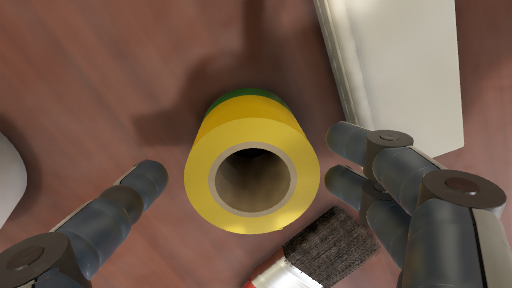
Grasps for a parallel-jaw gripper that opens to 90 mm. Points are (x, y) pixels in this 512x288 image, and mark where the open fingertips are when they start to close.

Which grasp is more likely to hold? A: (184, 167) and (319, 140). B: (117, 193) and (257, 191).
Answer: A

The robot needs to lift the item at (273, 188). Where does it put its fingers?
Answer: [[176, 158], [324, 146]]

